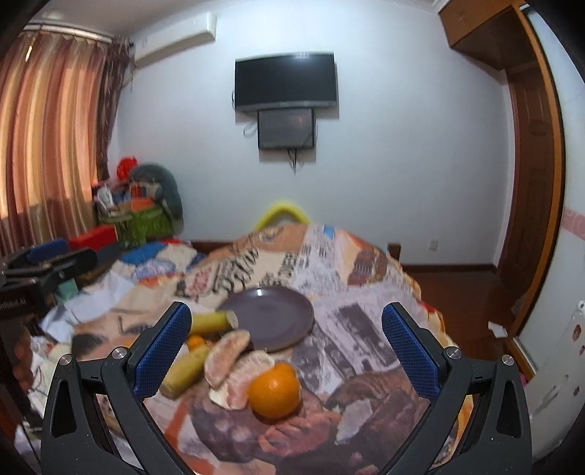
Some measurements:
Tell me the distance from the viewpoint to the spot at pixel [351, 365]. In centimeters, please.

30 cm

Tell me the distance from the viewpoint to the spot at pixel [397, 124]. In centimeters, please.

135 cm

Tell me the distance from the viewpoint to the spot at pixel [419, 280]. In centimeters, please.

161 cm

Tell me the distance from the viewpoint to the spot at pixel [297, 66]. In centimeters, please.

123 cm

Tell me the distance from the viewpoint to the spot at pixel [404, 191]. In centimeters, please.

152 cm

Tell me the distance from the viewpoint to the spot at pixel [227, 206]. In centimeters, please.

175 cm

